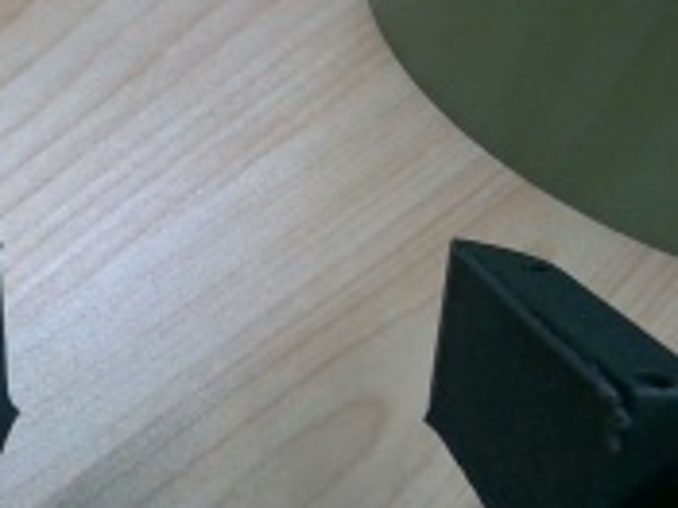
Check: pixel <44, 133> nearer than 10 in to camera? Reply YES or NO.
YES
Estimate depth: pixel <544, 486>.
3.4 in, roughly.
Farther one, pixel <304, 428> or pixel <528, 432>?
I think pixel <304, 428>.
